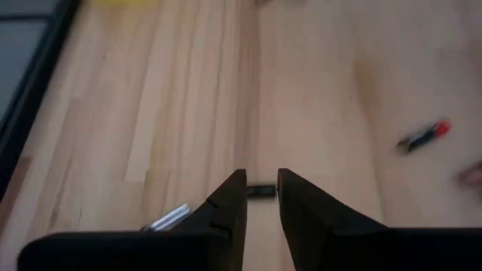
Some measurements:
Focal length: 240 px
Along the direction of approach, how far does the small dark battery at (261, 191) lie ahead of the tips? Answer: Approximately 9.8 centimeters.
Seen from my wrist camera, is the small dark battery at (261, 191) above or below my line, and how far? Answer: Roughly 6.8 centimeters down.
